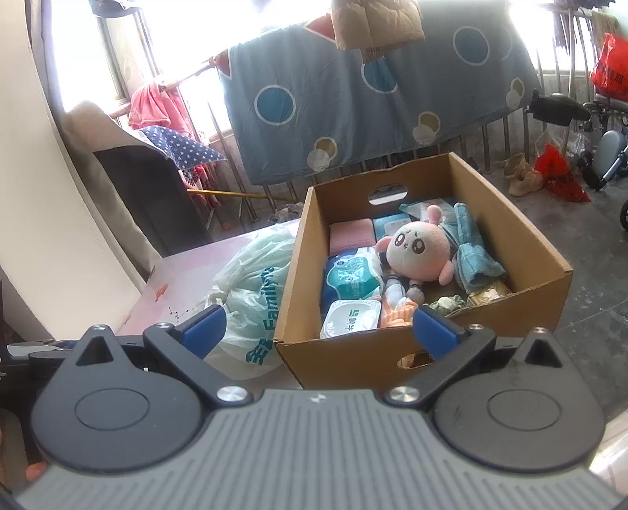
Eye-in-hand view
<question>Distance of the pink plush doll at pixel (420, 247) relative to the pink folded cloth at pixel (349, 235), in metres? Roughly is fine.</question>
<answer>0.17 m.</answer>
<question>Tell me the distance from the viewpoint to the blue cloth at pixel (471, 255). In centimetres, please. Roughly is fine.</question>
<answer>35 cm.</answer>
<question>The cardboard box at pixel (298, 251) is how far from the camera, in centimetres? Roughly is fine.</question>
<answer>38 cm.</answer>
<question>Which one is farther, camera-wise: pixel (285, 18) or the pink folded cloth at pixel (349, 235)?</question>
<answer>Pixel (285, 18).</answer>
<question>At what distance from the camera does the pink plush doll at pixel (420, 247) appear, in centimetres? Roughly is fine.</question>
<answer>39 cm.</answer>
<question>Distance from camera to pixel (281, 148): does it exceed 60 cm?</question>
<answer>Yes.</answer>
